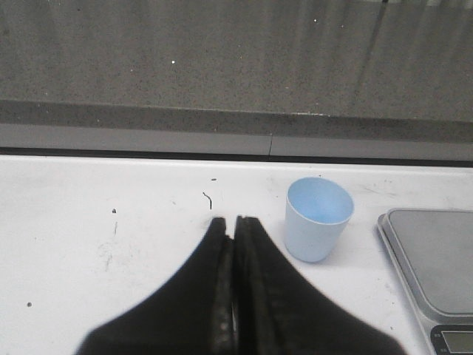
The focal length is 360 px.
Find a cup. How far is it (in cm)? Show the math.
Position in the image: (319, 205)
Edges: (293, 255), (330, 180)
Size in pixels = √((330 − 293)² + (255 − 180)²) = 84 px
Physical size ≈ 10.1 cm
Depth = focal length × physical size / size in pixels = 360 × 10.1 / 84 = 43.3 cm
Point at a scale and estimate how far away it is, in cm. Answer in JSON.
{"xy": [429, 242], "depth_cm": 42.8}
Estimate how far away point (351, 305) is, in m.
0.399
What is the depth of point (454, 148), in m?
0.587
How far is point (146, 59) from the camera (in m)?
0.626
